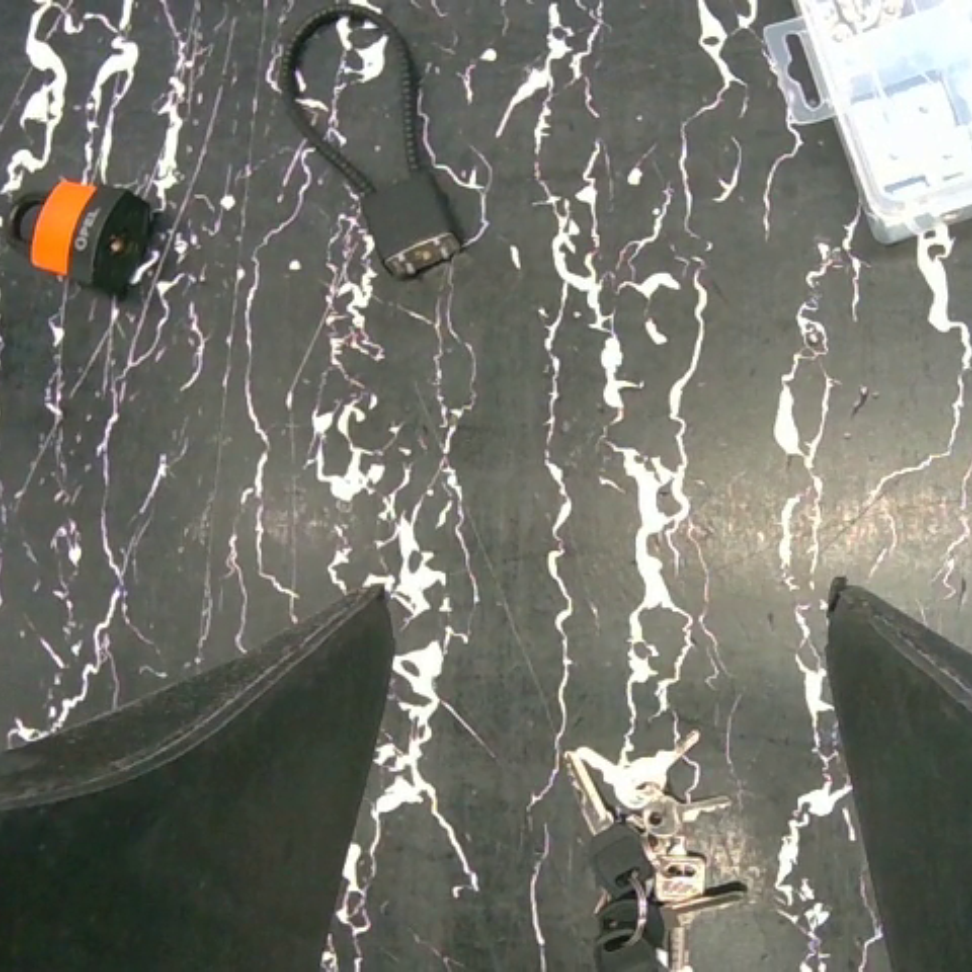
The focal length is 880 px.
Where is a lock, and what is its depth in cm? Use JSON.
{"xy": [75, 223], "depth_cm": 38.6}
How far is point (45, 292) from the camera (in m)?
0.412
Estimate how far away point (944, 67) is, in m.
0.314
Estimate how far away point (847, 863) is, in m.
0.313
